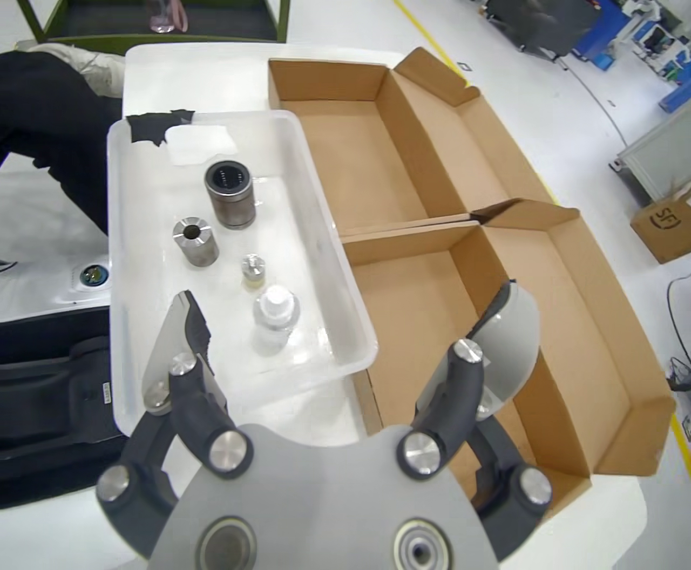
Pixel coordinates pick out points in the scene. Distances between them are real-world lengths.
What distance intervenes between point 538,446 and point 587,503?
12.3cm

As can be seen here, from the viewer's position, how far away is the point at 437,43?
1925mm

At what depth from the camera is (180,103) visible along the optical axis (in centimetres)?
40.1

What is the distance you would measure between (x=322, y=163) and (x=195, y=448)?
0.406 meters

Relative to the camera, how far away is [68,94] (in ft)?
1.310

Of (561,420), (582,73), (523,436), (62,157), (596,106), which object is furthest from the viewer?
(582,73)

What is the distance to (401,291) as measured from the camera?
1.148 feet

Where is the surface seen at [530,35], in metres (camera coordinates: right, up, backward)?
(1.884, 2.281, -2.232)

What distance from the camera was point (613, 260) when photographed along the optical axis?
1406mm

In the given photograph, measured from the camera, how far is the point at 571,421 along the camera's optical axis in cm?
25.9

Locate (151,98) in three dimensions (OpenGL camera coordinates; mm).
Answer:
(-295, 277, -393)

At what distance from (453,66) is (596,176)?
1333mm

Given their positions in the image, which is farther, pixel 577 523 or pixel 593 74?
pixel 593 74

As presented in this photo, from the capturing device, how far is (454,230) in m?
0.335

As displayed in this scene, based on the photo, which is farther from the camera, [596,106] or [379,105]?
[596,106]

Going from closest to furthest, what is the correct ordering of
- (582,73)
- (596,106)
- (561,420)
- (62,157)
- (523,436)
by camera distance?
1. (561,420)
2. (523,436)
3. (62,157)
4. (596,106)
5. (582,73)

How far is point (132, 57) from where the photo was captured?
41.8 cm

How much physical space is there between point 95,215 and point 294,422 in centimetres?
70.7

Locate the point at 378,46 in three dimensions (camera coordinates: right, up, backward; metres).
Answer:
(0.287, 1.550, -1.698)

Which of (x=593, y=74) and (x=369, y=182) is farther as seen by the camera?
(x=593, y=74)

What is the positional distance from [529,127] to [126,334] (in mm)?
2448

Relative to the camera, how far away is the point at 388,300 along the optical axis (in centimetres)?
34.0

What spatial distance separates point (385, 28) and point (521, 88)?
120.6 centimetres
